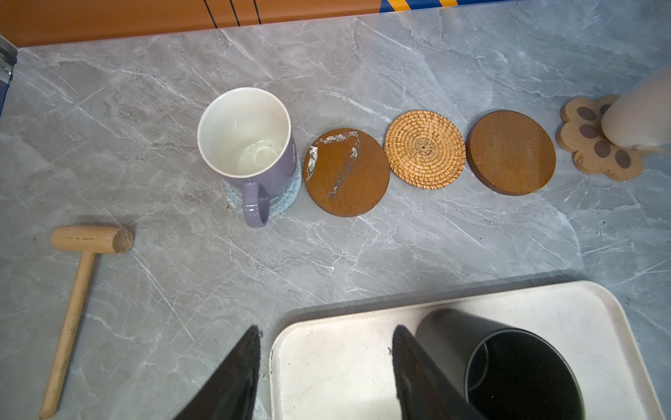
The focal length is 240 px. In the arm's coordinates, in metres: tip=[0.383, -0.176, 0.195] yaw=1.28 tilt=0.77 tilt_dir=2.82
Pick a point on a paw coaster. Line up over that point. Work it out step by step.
Paw coaster: pixel (594, 145)
Spot straight below the gripper: (324, 303)
Error right in the image: about 0.357 m
Error up in the image: about 0.180 m
Image right, in the arm's axes = (cos(yaw), sin(yaw)) = (cos(1.28), sin(1.28)) = (0.287, 0.958)
Image up, in the arm's axes = (-sin(yaw), cos(yaw)) = (-0.958, 0.287)
Move = error right * image right + error up * image up = 0.357 * (0.287, 0.958) + 0.180 * (-0.958, 0.287) = (-0.070, 0.394) m
Target = tip + move = (0.383, -0.176) + (-0.070, 0.394) = (0.313, 0.218) m
Length of the move = sqrt((-0.070)^2 + 0.394^2) = 0.400 m
Lined up before the move (within 0.02 m)? 0.400 >= 0.02, so no
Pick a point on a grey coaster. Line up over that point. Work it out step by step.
Grey coaster: pixel (286, 196)
Spot straight below the gripper: (324, 303)
Error right in the image: about -0.046 m
Error up in the image: about 0.117 m
Image right, in the arm's axes = (cos(yaw), sin(yaw)) = (cos(1.28), sin(1.28)) = (0.287, 0.958)
Image up, in the arm's axes = (-sin(yaw), cos(yaw)) = (-0.958, 0.287)
Move = error right * image right + error up * image up = -0.046 * (0.287, 0.958) + 0.117 * (-0.958, 0.287) = (-0.125, -0.010) m
Target = tip + move = (0.383, -0.176) + (-0.125, -0.010) = (0.258, -0.186) m
Length of the move = sqrt((-0.125)^2 + (-0.010)^2) = 0.125 m
Lined up before the move (within 0.02 m)? 0.125 >= 0.02, so no
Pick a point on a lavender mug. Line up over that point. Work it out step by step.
Lavender mug: pixel (250, 145)
Spot straight below the gripper: (324, 303)
Error right in the image: about -0.094 m
Error up in the image: about 0.179 m
Image right, in the arm's axes = (cos(yaw), sin(yaw)) = (cos(1.28), sin(1.28)) = (0.287, 0.958)
Image up, in the arm's axes = (-sin(yaw), cos(yaw)) = (-0.958, 0.287)
Move = error right * image right + error up * image up = -0.094 * (0.287, 0.958) + 0.179 * (-0.958, 0.287) = (-0.198, -0.039) m
Target = tip + move = (0.383, -0.176) + (-0.198, -0.039) = (0.185, -0.215) m
Length of the move = sqrt((-0.198)^2 + (-0.039)^2) = 0.202 m
Lined up before the move (within 0.02 m)? 0.202 >= 0.02, so no
